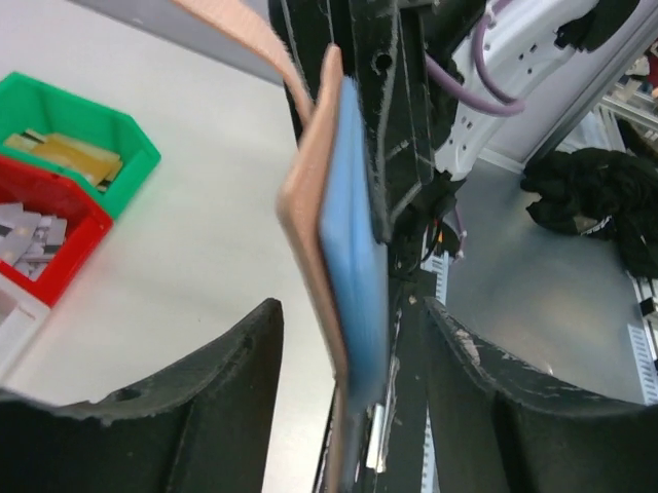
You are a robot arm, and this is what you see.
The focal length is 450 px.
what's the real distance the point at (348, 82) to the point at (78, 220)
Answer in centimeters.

47.9cm

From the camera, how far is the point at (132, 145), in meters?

0.585m

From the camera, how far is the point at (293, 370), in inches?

20.3in

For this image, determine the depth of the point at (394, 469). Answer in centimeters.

48.2cm

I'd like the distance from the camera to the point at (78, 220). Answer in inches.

20.5in

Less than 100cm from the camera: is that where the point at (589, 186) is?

Yes

